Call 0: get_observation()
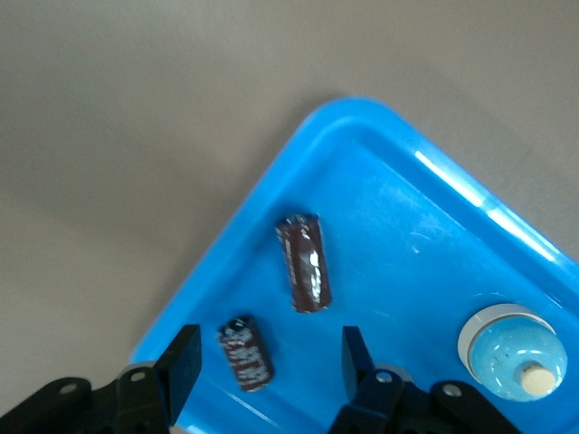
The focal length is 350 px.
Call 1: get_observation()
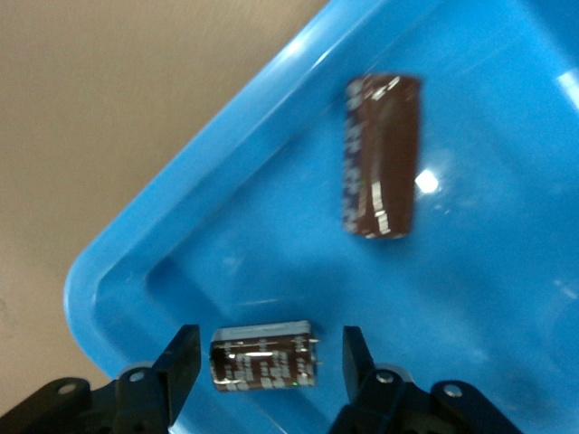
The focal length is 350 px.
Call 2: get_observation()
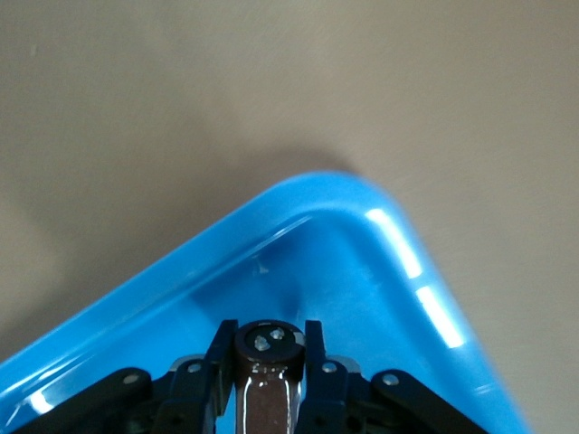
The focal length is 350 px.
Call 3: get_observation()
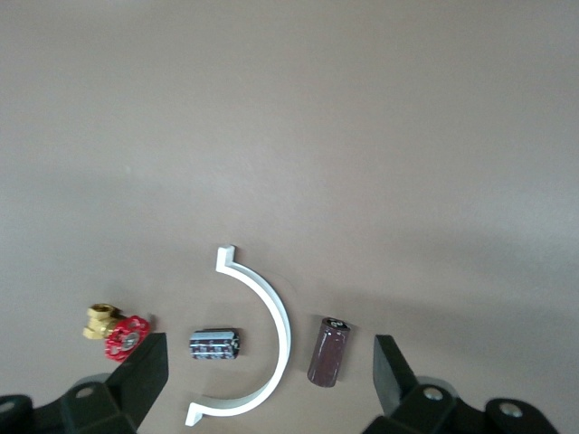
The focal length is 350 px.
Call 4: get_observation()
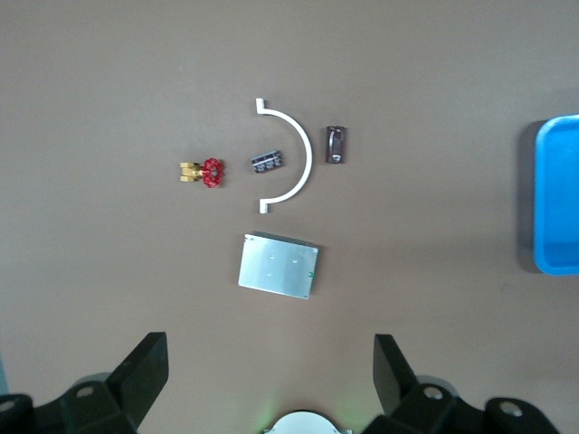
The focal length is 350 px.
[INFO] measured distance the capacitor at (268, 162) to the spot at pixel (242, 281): 8.7 inches.
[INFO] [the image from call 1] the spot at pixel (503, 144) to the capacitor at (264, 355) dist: 5.4 inches.
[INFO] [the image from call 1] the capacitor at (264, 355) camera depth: 6.0 inches.
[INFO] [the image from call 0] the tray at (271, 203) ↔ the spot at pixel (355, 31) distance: 4.6 inches.
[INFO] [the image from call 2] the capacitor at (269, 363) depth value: 4.7 inches.
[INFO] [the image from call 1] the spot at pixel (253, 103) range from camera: 4.9 inches.
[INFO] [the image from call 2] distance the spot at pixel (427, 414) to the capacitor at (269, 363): 2.0 inches.
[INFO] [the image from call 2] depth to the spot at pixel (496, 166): 6.3 inches.
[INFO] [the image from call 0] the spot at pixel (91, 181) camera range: 9.6 inches.
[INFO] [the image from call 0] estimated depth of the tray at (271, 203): 8.3 inches.
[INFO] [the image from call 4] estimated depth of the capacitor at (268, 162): 23.8 inches.
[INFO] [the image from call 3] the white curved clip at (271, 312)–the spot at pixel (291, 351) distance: 2.2 inches.
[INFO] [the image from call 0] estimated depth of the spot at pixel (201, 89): 8.9 inches.
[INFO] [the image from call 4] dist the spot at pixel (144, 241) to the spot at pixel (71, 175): 7.4 inches.
